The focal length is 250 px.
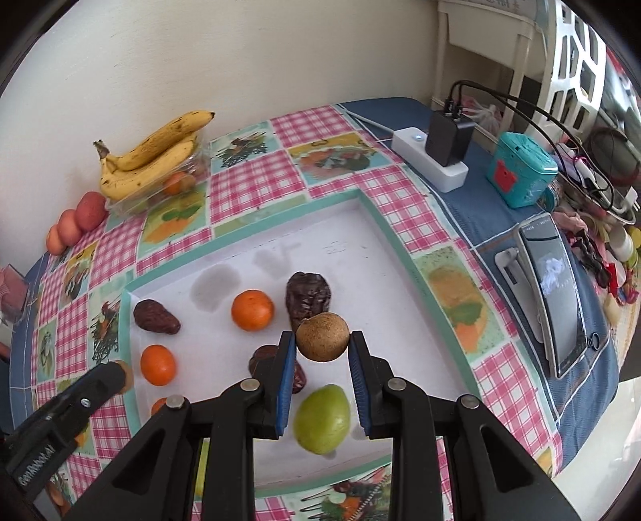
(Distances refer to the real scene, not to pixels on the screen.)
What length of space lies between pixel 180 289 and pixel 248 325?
110mm

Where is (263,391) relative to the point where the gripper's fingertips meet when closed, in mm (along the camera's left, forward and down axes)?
(20, -54, 3)

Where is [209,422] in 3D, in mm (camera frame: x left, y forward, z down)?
(35, 64, 47)

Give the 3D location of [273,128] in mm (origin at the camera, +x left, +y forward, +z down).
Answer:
(83, 381, -266)

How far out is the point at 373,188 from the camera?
272 millimetres

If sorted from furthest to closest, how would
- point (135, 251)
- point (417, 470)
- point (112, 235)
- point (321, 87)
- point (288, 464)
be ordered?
point (321, 87)
point (112, 235)
point (135, 251)
point (288, 464)
point (417, 470)

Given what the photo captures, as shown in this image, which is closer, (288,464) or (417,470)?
(417,470)

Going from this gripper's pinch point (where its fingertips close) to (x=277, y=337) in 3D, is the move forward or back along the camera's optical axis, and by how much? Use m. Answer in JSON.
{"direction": "forward", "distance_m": 0.077}

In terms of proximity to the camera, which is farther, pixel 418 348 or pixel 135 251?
pixel 135 251

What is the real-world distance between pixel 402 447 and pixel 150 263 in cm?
32.4

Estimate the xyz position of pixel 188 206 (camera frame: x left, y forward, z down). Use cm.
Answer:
(18.3, 30.1, -9.8)

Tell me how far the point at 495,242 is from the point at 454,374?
163 millimetres

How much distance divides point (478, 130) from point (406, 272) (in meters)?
0.395

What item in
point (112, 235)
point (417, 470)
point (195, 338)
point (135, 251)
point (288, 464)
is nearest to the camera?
point (417, 470)

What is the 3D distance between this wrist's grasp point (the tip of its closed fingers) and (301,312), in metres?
0.061

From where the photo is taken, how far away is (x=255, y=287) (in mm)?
231

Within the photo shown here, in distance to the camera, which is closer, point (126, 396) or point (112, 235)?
point (126, 396)

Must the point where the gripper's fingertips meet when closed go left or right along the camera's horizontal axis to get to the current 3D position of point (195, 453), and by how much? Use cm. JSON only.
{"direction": "left", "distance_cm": 4.1}

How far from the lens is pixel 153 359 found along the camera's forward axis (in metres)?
0.172

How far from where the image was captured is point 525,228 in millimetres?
171

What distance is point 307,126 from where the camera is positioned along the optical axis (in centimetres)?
37.2

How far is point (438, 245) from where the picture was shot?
23.6cm

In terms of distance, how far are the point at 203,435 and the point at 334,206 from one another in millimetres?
230

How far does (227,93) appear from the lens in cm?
33.5

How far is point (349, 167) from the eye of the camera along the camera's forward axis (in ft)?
0.953

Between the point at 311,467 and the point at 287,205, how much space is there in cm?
26.4

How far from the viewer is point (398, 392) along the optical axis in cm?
7.3
